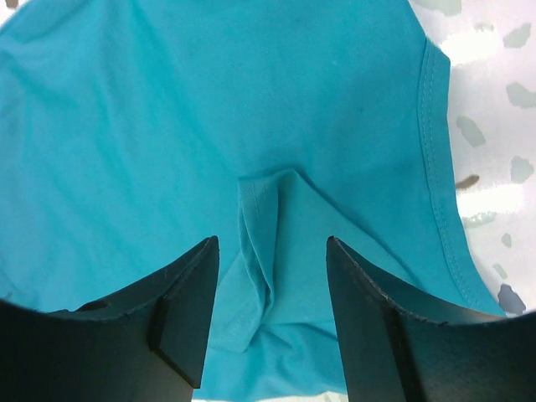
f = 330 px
Q1. Camera-to-teal cloth located at (x=276, y=126) range?
[A] 20.1cm [B] 32.3cm [C] 51.9cm
A1. [A] 20.1cm

